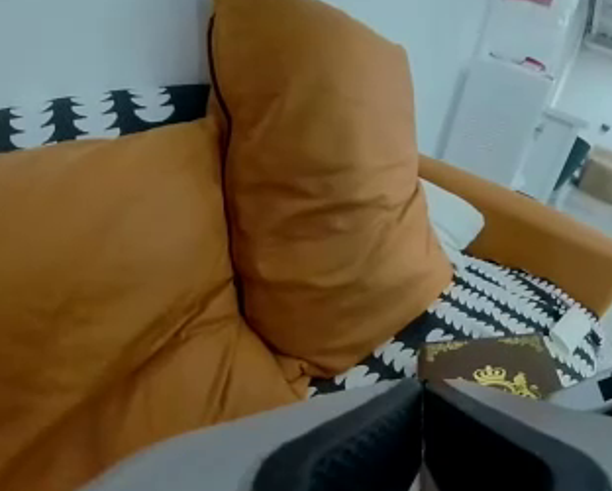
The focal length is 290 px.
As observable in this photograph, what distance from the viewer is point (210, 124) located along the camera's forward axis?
335 millimetres

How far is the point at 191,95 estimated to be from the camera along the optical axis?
14.71 inches

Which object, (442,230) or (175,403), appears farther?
(442,230)

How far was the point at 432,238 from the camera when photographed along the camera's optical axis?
1.536 feet

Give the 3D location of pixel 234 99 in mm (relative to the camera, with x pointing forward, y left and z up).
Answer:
(331, 88, 162)

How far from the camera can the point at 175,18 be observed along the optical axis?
33.2 cm

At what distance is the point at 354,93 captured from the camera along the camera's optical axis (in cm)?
35.1

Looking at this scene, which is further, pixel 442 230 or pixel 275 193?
pixel 442 230

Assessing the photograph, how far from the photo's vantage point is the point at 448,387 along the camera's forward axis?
89 millimetres

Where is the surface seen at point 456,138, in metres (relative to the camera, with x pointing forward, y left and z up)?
(0.906, -0.505, 0.384)

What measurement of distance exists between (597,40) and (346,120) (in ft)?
19.68

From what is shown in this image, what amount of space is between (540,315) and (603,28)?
18.849ft

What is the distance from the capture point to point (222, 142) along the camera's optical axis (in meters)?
0.34

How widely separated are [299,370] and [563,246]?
532 millimetres

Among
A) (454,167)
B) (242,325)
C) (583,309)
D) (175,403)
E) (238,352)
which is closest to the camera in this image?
(175,403)

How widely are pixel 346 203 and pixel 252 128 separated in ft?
0.44

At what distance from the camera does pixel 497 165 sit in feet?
2.72
